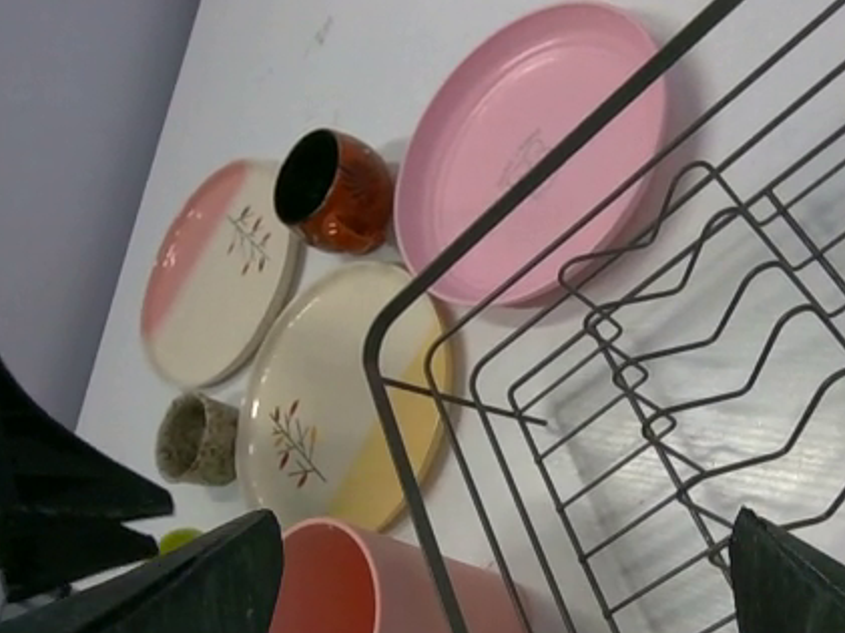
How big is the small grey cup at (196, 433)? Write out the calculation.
Physical size ≈ 7.1 cm
Opposite edges: (193, 482), (200, 392)
Size in pixels = sqrt((200 - 193)^2 + (482 - 392)^2) = 90 px
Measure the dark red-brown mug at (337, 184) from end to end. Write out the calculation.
Physical size ≈ 7.6 cm
Opposite edges: (322, 247), (349, 138)
Size in pixels = sqrt((349 - 322)^2 + (247 - 138)^2) = 112 px
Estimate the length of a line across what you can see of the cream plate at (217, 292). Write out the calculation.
Physical size ≈ 21.0 cm
Opposite edges: (169, 380), (276, 164)
Size in pixels = sqrt((276 - 169)^2 + (380 - 164)^2) = 241 px
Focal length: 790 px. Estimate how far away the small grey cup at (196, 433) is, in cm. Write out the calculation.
Depth = focal length * physical size / size in pixels = 790 * 7.1 / 90 = 62.3 cm
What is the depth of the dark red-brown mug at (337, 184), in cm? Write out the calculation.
Depth = focal length * physical size / size in pixels = 790 * 7.6 / 112 = 53.6 cm
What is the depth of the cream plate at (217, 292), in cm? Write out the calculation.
Depth = focal length * physical size / size in pixels = 790 * 21.0 / 241 = 68.8 cm
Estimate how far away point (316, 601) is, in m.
0.384
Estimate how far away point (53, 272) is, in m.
0.801
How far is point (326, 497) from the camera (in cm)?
53.4
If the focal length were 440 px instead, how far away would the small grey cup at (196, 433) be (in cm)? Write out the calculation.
Depth = focal length * physical size / size in pixels = 440 * 7.1 / 90 = 34.7 cm
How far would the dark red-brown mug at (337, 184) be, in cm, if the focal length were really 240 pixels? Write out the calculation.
Depth = focal length * physical size / size in pixels = 240 * 7.6 / 112 = 16.3 cm
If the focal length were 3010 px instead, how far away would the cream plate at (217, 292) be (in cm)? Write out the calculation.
Depth = focal length * physical size / size in pixels = 3010 * 21.0 / 241 = 262.3 cm
